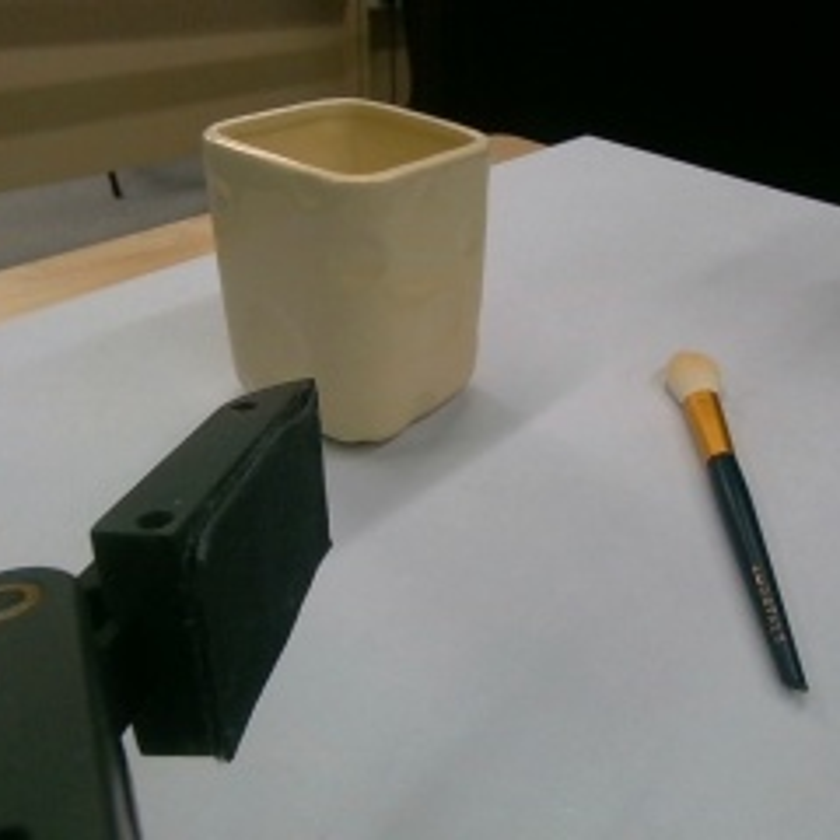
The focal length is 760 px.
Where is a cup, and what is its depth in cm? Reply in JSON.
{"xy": [348, 180], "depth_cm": 23.7}
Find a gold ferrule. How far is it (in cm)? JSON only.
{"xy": [701, 404], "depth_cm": 33.2}
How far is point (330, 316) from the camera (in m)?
0.265
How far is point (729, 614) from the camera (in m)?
0.253
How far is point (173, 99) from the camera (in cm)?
155.9
